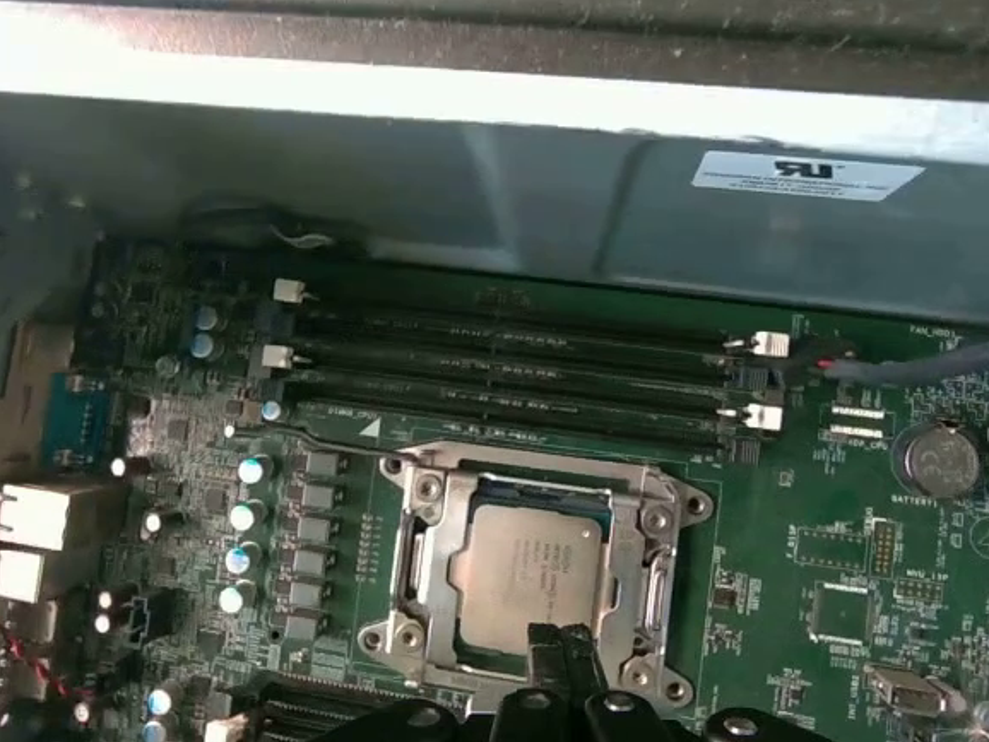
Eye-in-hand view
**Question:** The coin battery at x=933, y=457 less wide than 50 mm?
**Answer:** yes

